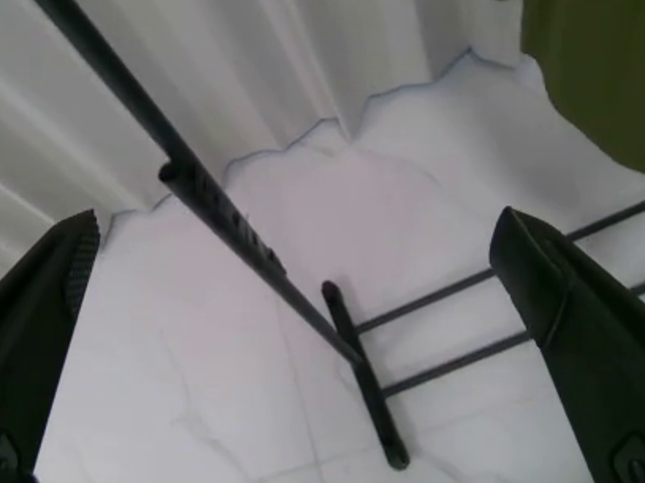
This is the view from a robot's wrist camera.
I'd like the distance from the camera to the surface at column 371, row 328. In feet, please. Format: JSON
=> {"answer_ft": 3.7}
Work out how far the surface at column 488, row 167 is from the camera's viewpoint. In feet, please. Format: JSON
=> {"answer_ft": 4.0}
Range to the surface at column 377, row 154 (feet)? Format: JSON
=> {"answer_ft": 4.4}
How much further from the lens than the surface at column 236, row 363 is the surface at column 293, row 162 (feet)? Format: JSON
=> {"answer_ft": 0.7}
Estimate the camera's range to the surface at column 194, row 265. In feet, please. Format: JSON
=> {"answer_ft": 4.4}
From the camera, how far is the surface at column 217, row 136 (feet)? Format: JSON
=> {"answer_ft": 4.4}
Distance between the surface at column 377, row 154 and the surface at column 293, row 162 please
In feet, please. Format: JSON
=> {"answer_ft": 0.7}
